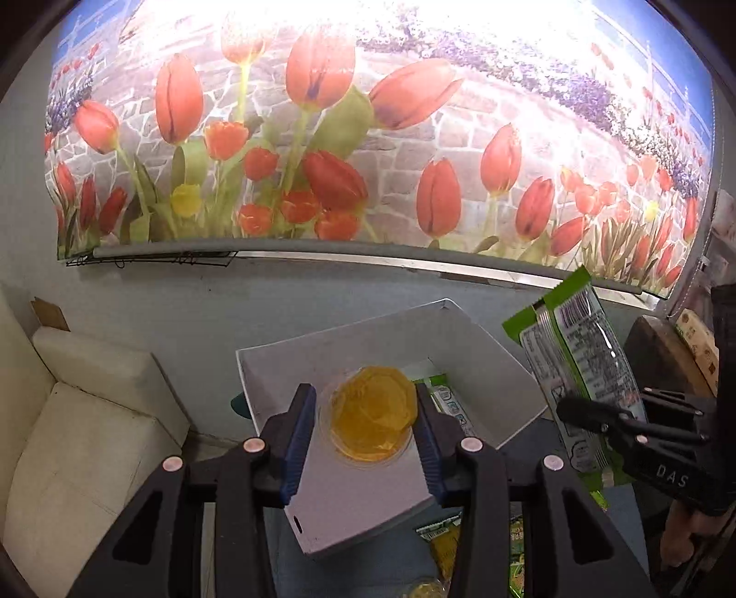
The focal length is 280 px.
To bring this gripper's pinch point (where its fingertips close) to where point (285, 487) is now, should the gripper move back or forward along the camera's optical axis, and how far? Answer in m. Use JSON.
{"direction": "back", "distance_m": 0.065}

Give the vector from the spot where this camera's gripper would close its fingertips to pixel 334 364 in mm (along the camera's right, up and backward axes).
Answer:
(-36, -23, -217)

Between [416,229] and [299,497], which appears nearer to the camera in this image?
[299,497]

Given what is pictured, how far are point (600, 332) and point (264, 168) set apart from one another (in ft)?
1.199

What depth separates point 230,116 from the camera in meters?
0.251

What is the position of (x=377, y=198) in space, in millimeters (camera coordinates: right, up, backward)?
(17, 144, -321)

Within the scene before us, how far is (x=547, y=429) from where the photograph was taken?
0.351 meters

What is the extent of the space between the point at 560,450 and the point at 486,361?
0.201m

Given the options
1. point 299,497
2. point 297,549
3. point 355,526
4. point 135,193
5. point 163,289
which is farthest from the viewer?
point 163,289

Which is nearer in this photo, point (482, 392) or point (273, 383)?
point (273, 383)

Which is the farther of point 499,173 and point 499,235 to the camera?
point 499,235

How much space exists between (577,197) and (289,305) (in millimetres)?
499

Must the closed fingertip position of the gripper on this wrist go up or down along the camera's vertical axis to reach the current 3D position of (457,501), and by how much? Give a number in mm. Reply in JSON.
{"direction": "down", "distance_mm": 17}

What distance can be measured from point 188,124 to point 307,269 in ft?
0.940

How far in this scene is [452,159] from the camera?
29.1 centimetres

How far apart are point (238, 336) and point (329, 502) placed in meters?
0.363

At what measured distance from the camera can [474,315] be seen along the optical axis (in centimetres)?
47.3

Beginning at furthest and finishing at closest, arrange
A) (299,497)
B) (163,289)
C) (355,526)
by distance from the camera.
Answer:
(163,289)
(299,497)
(355,526)

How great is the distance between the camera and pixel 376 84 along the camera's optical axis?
23.8 centimetres

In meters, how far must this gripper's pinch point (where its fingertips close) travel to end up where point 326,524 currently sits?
0.223

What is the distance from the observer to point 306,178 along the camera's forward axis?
0.304m

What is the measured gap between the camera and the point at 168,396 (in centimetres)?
62.2

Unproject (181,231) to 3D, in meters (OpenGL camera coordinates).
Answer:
(-0.253, 0.121, -0.322)

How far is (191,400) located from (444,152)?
81.5 centimetres

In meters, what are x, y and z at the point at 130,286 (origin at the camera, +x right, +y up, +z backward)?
(-0.480, 0.064, -0.435)

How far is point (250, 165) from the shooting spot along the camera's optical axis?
11.35 inches

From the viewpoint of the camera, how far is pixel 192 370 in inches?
22.88
